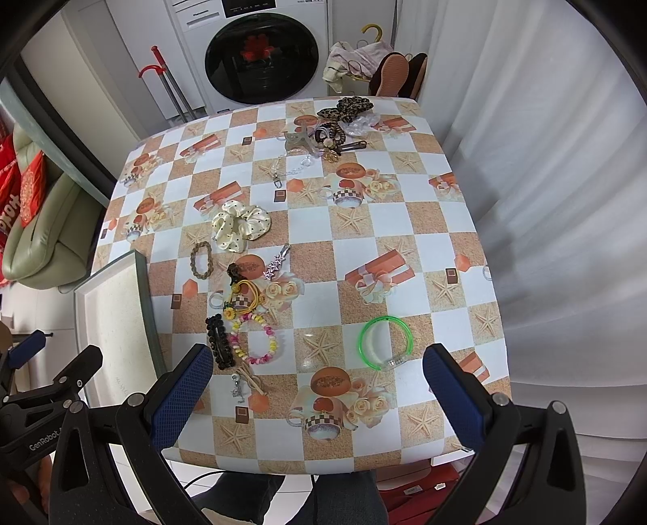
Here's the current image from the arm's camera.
1. Is the distance from the camera to the tray located at (142, 283) smaller than the distance from the camera to the point at (339, 428)? True or false?
False.
2. What distance is the black hair clip located at (218, 342) from the camera at (centimetres)?
~33 cm.
3. Please tell me the depth of the point at (452, 262) as seen from the camera. Use centimetres.
~36 cm.
4. The point at (426, 114) or the point at (150, 299): which one is nearer the camera?
The point at (150, 299).
5. whats closer to the camera the point at (486, 219) or the point at (270, 371)
The point at (270, 371).
